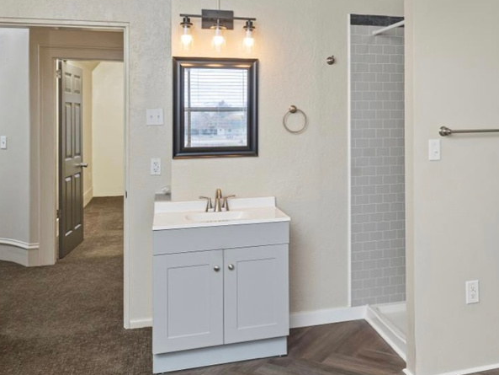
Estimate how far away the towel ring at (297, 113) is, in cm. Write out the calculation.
Edges: (294, 104), (294, 135)
Real span ≈ 20.1 cm
Apparent span = 135 - 104 = 31 px
Focal length ≈ 570 px
Depth = focal length × real span / apparent span = 570 × 20.1 / 31 = 369.6 cm
